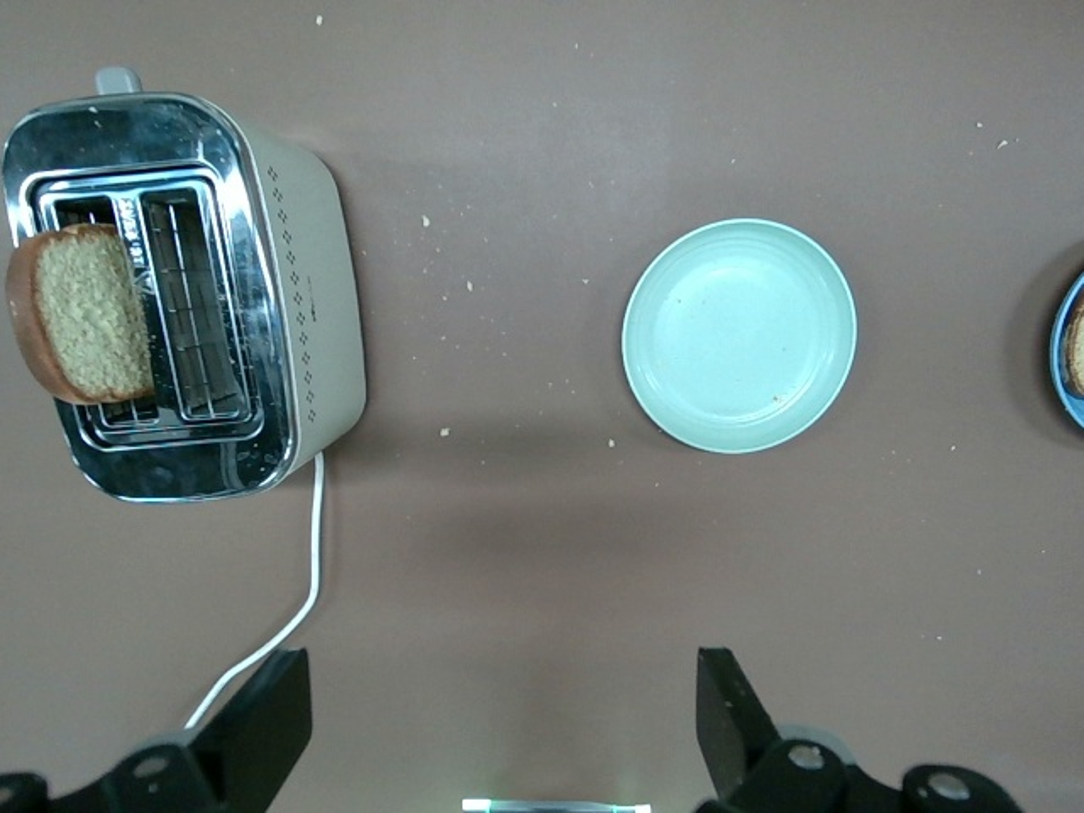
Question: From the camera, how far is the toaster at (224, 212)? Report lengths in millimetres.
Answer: 383 mm.

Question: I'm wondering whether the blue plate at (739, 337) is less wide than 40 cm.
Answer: Yes.

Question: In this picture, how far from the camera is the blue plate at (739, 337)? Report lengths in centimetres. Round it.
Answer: 57 cm.

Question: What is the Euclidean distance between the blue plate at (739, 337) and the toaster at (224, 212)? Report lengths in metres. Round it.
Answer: 0.40 m.

